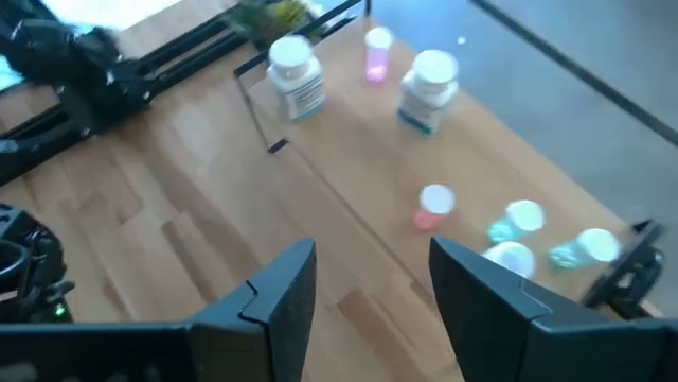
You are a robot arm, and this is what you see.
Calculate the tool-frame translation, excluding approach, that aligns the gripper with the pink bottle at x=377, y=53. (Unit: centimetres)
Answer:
right by 2.4; up by 6.5
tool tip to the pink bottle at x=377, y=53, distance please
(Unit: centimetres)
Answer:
30.8
